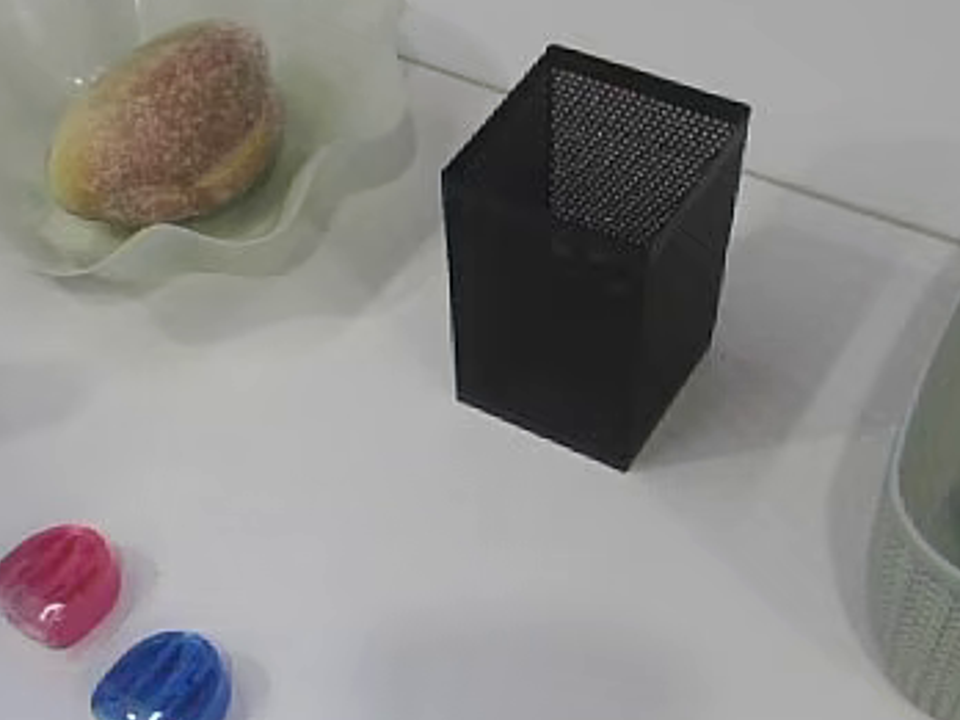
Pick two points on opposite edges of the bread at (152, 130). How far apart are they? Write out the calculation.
Real size: about 9.8 cm
Endpoints: (51, 156), (278, 99)
Size in the image = sqrt((278 - 51)^2 + (156 - 99)^2) = 234 px
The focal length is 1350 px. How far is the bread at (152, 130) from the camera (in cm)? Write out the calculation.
Distance = focal length * real size / size in the image = 1350 * 9.8 / 234 = 56.5 cm
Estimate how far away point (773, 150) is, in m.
0.568
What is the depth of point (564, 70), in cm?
45.2
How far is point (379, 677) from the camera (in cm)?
44.3
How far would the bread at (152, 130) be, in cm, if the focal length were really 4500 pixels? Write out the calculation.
Distance = focal length * real size / size in the image = 4500 * 9.8 / 234 = 188.5 cm
